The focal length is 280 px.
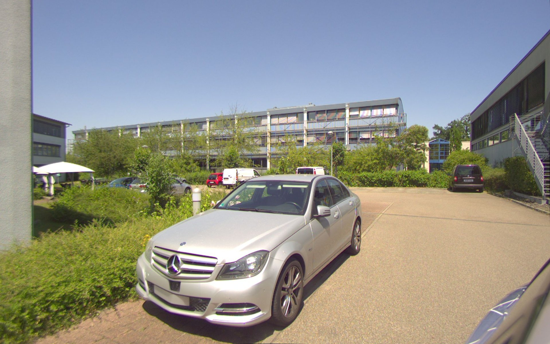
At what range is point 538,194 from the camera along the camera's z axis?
1331cm

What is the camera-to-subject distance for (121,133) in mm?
52422

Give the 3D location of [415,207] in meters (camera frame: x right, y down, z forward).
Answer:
(5.91, 1.53, 11.64)

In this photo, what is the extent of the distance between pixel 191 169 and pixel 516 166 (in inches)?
1335

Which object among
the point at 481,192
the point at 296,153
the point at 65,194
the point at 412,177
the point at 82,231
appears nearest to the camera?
the point at 82,231

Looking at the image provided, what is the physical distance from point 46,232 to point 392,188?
2234cm

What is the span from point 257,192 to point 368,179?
22.9 meters

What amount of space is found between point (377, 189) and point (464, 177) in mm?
5550

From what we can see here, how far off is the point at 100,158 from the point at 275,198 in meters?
46.4

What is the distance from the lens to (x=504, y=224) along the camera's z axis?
7851 millimetres

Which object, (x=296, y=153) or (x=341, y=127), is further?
(x=341, y=127)

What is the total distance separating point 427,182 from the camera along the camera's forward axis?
24023mm

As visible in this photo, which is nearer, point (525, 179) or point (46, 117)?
point (525, 179)

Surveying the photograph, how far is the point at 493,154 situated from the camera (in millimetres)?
30902

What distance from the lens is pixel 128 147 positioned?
1623 inches

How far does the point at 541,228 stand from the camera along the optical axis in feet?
24.3

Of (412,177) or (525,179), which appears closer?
(525,179)

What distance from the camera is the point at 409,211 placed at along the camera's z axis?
10.5m

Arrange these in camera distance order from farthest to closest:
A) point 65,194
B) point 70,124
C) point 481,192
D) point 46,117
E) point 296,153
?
point 70,124 > point 46,117 > point 296,153 > point 481,192 > point 65,194

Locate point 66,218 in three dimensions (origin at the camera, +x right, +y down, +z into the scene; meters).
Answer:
(-11.11, 2.63, 15.47)

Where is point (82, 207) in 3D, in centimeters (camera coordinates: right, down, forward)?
(-1037, 207, 1565)

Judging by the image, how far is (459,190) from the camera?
19.7 meters

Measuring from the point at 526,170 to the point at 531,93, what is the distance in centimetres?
1061
